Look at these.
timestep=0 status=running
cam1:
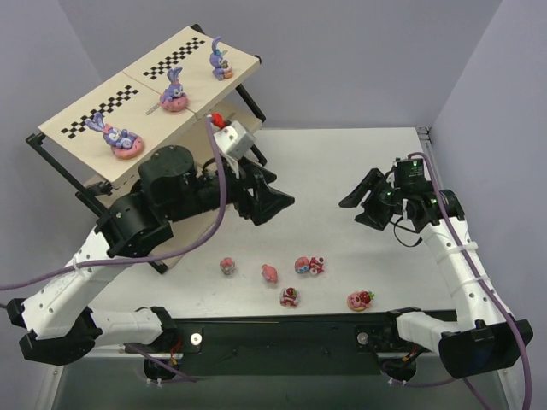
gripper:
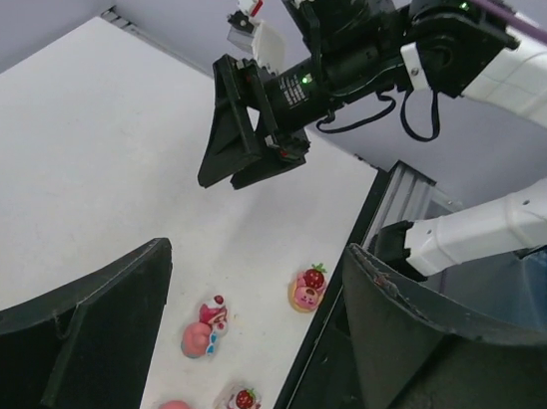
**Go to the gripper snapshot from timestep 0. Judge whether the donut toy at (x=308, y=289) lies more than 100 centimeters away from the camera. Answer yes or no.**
No

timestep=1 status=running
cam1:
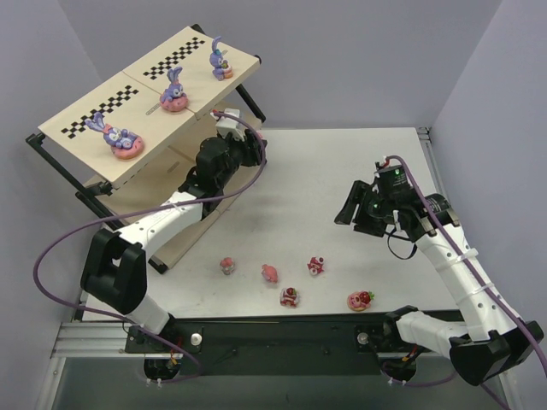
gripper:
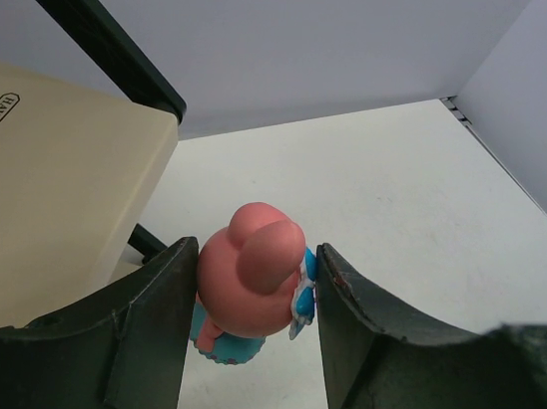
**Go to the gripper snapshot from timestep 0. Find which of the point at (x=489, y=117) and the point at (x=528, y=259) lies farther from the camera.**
The point at (x=528, y=259)

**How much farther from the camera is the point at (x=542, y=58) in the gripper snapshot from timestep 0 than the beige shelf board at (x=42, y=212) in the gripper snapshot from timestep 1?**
11.8 centimeters

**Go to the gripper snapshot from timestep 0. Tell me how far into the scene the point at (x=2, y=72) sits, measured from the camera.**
72.6 centimeters

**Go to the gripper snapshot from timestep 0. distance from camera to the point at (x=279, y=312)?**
60.1 centimeters

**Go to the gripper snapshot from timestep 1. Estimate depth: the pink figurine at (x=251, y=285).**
12.3 centimeters

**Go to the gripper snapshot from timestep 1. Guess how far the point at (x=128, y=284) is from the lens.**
9.8 centimeters

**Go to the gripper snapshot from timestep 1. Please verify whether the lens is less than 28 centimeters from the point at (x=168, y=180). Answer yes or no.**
No

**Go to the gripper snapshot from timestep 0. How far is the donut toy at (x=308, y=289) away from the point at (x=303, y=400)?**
15.4 centimeters

